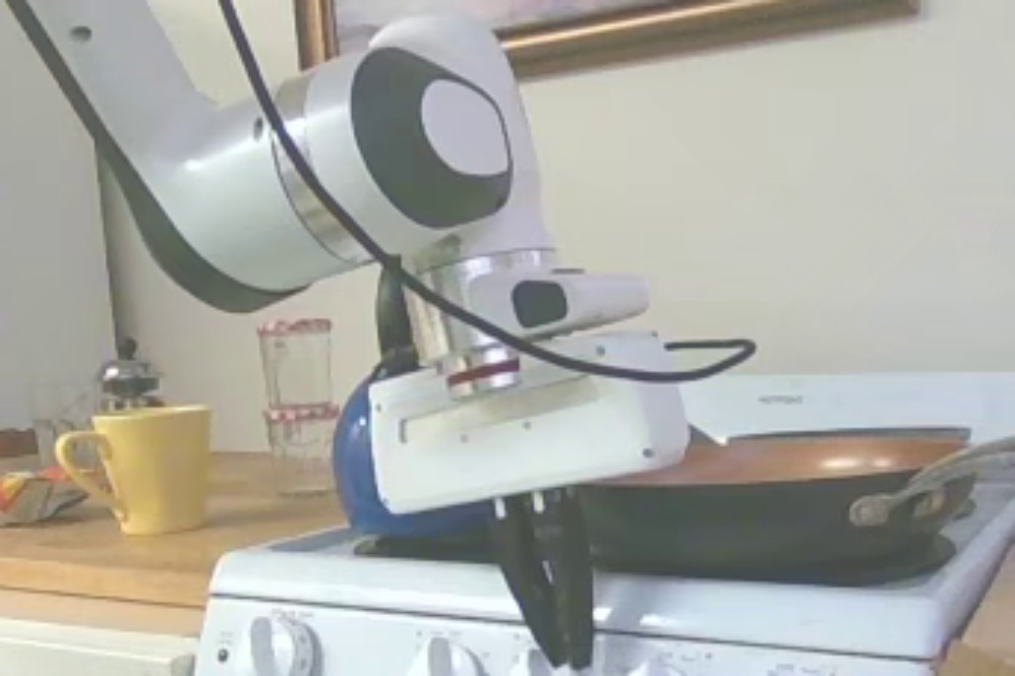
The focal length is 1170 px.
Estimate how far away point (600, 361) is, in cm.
58.2
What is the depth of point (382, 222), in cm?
53.1
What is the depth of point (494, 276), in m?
0.60
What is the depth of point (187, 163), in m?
0.55
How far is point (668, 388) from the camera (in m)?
0.59
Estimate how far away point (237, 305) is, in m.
0.59
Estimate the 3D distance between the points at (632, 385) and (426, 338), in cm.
12.0
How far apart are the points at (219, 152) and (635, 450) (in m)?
0.24
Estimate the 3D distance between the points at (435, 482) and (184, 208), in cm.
20.1
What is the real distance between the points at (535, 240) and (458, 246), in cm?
4.3
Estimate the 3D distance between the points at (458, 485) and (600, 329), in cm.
13.4
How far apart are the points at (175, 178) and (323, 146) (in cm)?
8.6
